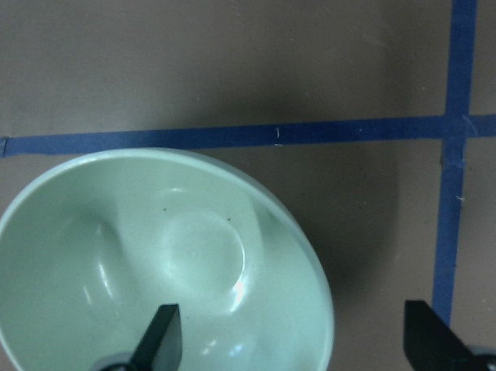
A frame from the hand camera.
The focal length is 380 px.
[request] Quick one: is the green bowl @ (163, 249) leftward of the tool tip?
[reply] Yes.
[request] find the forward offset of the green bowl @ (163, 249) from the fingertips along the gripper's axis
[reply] ~3.5 cm.
